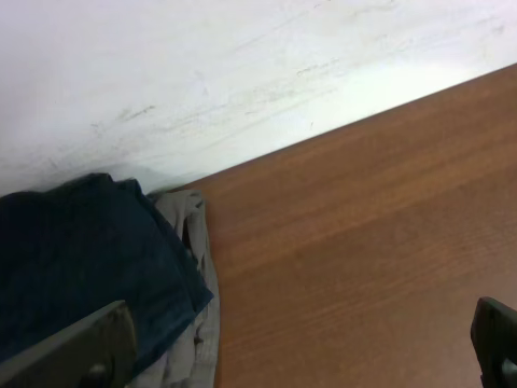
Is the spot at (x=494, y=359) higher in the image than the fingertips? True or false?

False.

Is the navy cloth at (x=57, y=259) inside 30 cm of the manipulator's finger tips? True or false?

False.

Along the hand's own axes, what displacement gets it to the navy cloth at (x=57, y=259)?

28.6 cm left; 17.1 cm down; 25.4 cm forward.

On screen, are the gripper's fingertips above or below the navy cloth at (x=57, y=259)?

Below.

